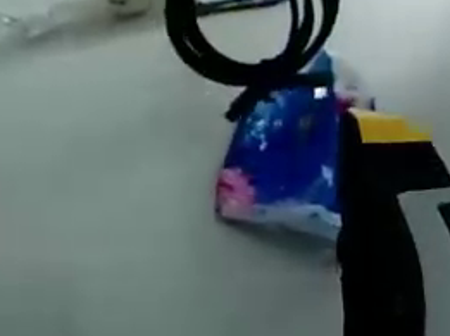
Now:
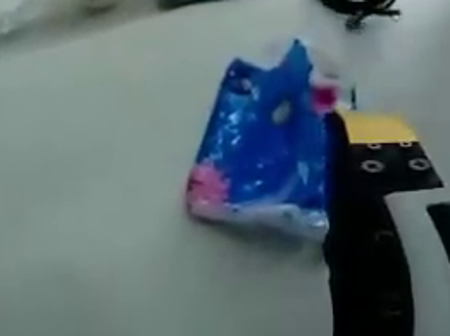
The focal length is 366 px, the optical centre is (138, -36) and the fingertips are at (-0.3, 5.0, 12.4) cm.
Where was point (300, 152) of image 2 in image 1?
[325, 156]
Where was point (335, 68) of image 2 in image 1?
[357, 79]
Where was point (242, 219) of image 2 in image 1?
[268, 220]
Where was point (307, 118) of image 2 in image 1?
[331, 125]
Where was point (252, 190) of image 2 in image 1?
[278, 192]
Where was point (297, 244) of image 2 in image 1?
[320, 244]
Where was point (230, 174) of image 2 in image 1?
[257, 178]
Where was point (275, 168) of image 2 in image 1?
[300, 171]
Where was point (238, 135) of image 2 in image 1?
[265, 140]
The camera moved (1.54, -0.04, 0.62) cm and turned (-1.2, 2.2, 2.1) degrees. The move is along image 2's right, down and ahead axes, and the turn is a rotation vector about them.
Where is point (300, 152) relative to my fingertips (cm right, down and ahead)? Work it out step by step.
Match in image 1: (325, 156)
Lens distortion: too large to triangulate
Depth ≈ 19.1 cm
Right of the camera ≈ 10.1 cm
Down from the camera ≈ 11.7 cm
Offset = (right, down, depth) - fingertips = (10.1, 11.7, 19.1) - (-0.3, 5.0, 12.4) = (10.4, 6.7, 6.7) cm
Between the fingers? no
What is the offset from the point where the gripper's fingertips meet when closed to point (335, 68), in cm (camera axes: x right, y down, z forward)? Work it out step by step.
Match in image 1: (357, 79)
Lens distortion: too large to triangulate
Depth ≈ 26.6 cm
Right of the camera ≈ 16.4 cm
Down from the camera ≈ 8.6 cm
Offset = (right, down, depth) - fingertips = (16.4, 8.6, 26.6) - (-0.3, 5.0, 12.4) = (16.7, 3.6, 14.2) cm
Between the fingers? no
